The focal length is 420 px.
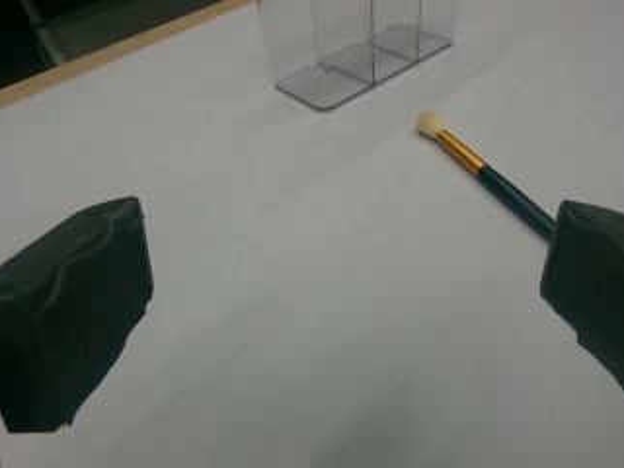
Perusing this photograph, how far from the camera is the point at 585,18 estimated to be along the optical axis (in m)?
0.31

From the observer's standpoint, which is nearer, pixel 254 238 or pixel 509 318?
pixel 509 318

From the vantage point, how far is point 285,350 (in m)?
0.15

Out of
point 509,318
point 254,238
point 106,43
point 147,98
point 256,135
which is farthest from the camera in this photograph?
point 106,43

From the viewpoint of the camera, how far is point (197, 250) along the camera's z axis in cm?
19.6

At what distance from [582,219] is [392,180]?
13.8cm

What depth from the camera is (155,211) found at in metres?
0.22

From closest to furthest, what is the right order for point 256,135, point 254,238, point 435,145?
point 254,238 → point 435,145 → point 256,135

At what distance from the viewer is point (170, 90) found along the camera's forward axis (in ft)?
1.04

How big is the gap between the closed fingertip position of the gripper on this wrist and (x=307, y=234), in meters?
0.09

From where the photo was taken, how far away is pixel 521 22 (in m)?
0.32

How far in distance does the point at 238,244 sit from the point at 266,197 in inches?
1.28

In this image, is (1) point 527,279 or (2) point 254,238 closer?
(1) point 527,279

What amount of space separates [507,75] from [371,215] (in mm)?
156

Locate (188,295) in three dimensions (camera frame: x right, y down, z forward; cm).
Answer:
(-5.2, 2.6, 17.8)

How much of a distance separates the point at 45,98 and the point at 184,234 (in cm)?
22.8

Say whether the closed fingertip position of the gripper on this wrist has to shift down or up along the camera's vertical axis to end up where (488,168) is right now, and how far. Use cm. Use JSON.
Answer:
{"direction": "up", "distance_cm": 2.7}

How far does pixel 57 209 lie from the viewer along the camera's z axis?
231mm

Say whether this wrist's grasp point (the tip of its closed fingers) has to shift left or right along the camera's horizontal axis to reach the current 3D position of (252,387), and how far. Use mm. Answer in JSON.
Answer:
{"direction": "left", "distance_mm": 27}

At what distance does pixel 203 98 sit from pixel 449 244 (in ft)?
0.68

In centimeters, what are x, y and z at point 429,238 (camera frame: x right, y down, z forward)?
(5.1, 0.2, 18.3)

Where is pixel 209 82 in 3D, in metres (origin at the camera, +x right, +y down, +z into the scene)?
(-0.077, -0.113, 0.317)

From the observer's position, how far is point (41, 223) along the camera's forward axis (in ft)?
0.74

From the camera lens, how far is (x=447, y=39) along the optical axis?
0.987 feet

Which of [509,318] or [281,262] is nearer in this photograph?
[509,318]

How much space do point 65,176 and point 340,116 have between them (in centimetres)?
16.9

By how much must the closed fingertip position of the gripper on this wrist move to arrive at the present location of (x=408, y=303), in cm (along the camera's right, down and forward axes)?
(3.1, 3.1, 5.4)
